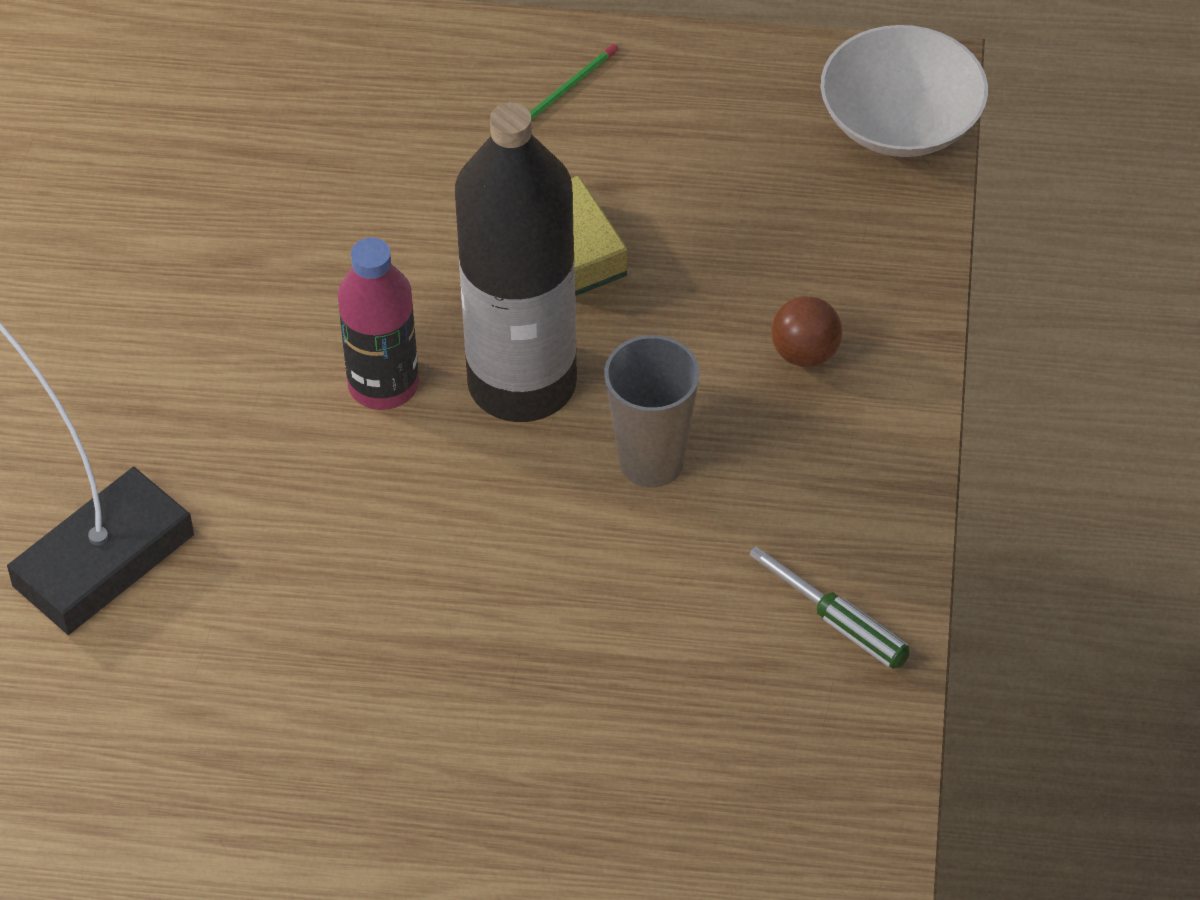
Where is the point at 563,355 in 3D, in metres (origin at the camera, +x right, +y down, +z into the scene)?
(-0.028, -0.074, 2.664)

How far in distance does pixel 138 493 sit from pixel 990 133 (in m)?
1.761

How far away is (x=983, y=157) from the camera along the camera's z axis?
13.461 ft

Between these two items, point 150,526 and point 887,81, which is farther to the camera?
point 887,81

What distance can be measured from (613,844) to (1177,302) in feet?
5.554

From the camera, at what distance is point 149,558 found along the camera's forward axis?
2.612 m

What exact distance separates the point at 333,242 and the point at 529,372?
0.257 m

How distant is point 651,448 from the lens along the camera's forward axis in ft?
8.584

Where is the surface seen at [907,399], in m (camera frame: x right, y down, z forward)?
(0.245, -0.040, 2.716)

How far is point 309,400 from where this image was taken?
272.1 cm

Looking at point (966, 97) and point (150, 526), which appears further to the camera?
point (966, 97)

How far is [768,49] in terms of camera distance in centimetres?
294.1

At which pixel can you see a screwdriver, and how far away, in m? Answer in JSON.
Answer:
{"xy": [843, 616], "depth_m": 2.570}

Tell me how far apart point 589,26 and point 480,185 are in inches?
19.08

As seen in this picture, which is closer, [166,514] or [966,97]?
[166,514]

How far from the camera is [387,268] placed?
102.53 inches

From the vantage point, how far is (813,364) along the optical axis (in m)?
2.713

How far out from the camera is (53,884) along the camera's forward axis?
96.99 inches
